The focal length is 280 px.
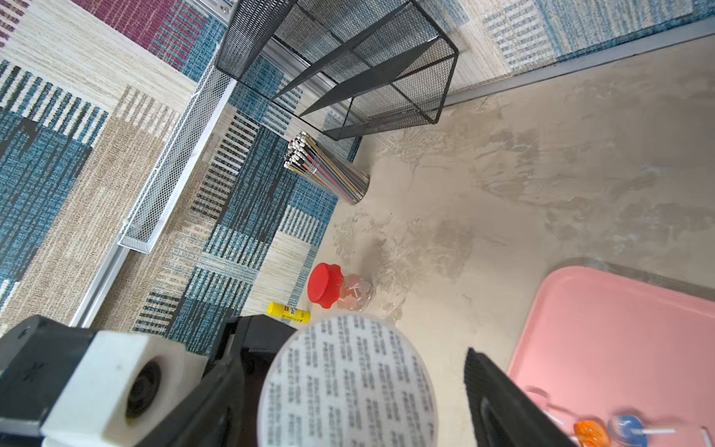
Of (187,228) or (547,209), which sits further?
(187,228)

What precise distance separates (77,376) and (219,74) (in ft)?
2.08

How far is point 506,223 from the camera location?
38.0cm

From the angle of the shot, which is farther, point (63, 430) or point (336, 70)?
point (336, 70)

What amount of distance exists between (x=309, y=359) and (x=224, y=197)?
0.67 m

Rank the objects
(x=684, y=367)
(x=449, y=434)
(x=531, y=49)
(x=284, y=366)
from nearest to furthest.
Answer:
1. (x=284, y=366)
2. (x=684, y=367)
3. (x=449, y=434)
4. (x=531, y=49)

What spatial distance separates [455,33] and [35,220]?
2.634 feet

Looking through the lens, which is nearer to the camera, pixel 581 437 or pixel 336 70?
pixel 581 437

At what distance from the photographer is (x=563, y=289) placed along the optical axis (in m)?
0.30

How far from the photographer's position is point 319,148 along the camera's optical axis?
0.60m

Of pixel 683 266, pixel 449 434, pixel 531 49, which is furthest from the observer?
pixel 531 49

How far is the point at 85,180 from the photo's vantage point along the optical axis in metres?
0.53

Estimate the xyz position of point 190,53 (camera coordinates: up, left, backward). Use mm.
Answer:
(347, 365, -598)

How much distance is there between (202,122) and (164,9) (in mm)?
232

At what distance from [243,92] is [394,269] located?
0.53 metres

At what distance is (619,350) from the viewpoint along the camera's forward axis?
0.26 metres

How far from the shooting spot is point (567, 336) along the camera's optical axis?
0.938 ft

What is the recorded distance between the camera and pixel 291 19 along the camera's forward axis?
55.8cm

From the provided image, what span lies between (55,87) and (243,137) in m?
0.33

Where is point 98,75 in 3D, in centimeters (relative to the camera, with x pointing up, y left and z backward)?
(26.5, 49.6, -52.3)

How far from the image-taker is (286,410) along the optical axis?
77 millimetres

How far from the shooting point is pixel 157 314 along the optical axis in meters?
0.63

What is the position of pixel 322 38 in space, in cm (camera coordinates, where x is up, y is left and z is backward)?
(36.5, 7.5, -58.2)
